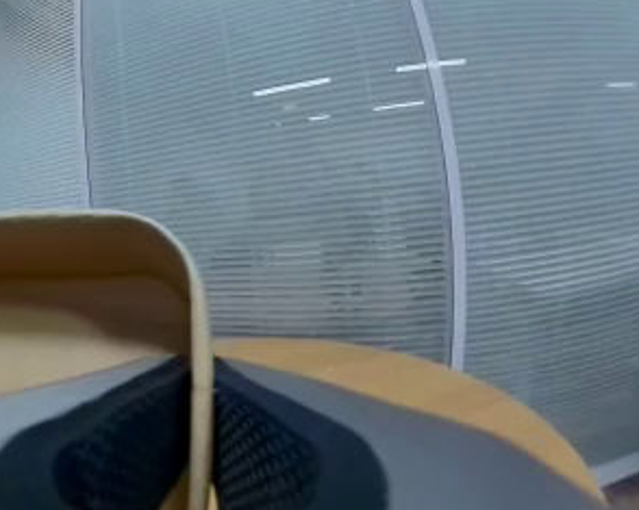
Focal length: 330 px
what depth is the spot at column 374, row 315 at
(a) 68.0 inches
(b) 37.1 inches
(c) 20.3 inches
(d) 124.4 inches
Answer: (b) 37.1 inches
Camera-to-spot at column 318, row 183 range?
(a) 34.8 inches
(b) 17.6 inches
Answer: (a) 34.8 inches
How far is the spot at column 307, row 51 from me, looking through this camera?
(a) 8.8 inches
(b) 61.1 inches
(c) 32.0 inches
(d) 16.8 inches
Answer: (c) 32.0 inches
